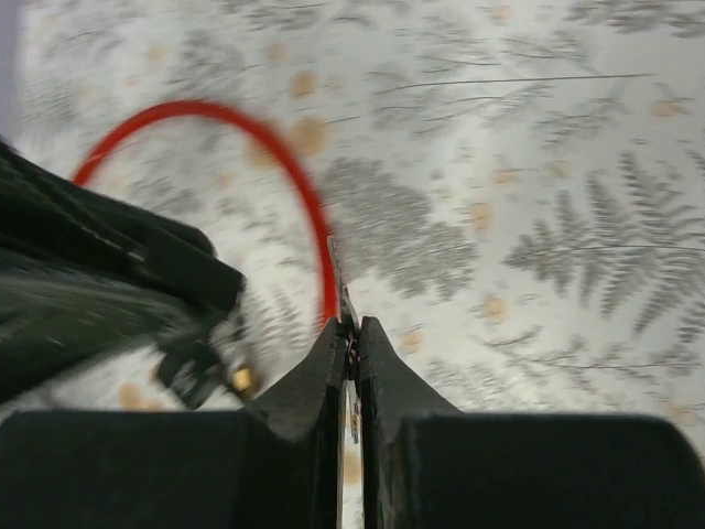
Query: Please tell me the depth of the point at (333, 71) as seen from the camera. Roughly is fine.
Result: around 0.34 meters
Query: distance from the point at (487, 198) to the point at (55, 27)? Roughly is fine.
Result: around 0.50 meters
Query: Which of these is closer to the viewer: the point at (487, 198) or the point at (292, 250)?
Result: the point at (487, 198)
Query: I'm wondering how far the point at (292, 250) is from the point at (63, 192). Roughly is fine.
Result: around 0.24 meters
Query: Measure the straight-line distance from the point at (42, 289) to the point at (436, 407). Roughly is fine.
Result: around 0.10 meters
Query: Tell me whether the point at (436, 407) is closer to the camera than the point at (55, 27).
Result: yes
